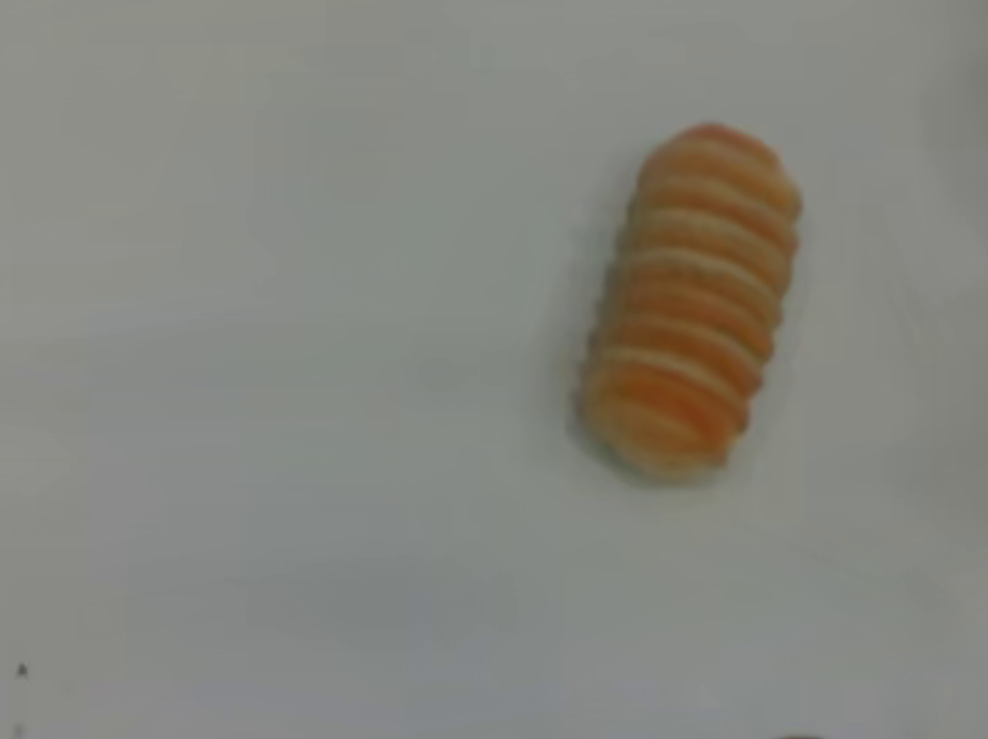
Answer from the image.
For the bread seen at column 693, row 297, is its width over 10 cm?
No.
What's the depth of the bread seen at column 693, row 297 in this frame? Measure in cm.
~52.7 cm.
